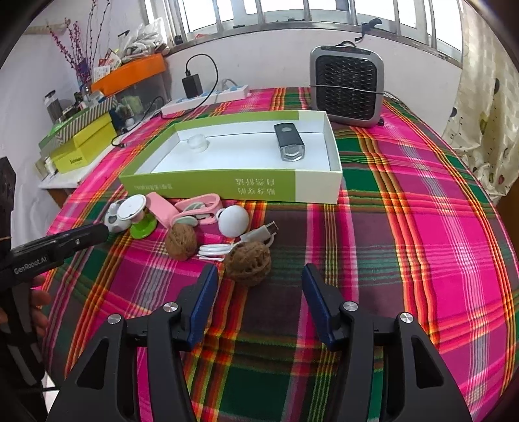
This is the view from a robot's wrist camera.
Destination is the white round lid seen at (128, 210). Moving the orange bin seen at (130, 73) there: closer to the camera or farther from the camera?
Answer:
closer
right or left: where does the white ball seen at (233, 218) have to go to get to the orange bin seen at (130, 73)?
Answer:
left
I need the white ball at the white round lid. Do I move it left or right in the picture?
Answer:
left
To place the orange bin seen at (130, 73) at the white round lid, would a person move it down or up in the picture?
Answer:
down
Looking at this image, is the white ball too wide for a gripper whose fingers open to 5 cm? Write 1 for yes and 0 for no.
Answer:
0
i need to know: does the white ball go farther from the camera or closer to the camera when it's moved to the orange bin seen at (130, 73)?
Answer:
farther
